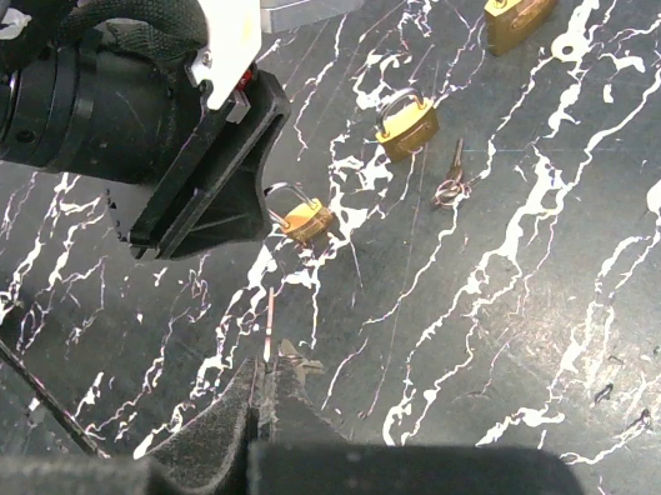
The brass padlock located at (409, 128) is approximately 0.037 m in width.
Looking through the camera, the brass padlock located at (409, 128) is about 0.318 m away.
